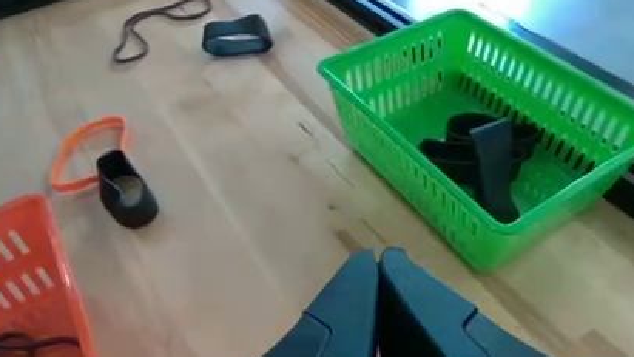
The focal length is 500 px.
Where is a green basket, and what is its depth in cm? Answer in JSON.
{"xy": [449, 67], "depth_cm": 34.1}
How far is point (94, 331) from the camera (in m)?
0.244
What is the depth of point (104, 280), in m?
0.264
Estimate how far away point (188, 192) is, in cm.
30.5
